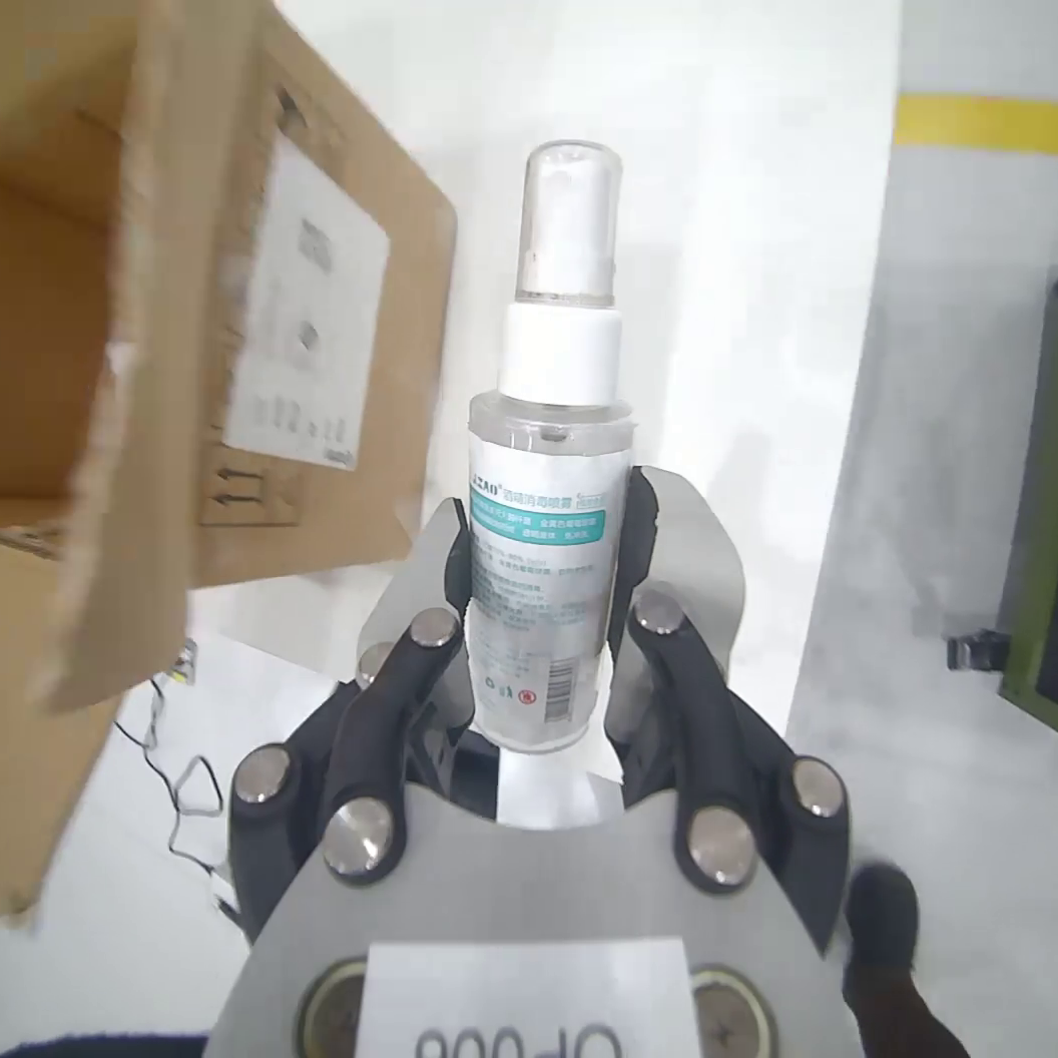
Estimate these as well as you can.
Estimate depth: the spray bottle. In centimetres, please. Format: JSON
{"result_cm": 10.3}
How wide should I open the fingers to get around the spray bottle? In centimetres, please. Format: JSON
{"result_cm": 3.7}
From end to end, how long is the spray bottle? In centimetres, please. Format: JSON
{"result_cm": 14.4}
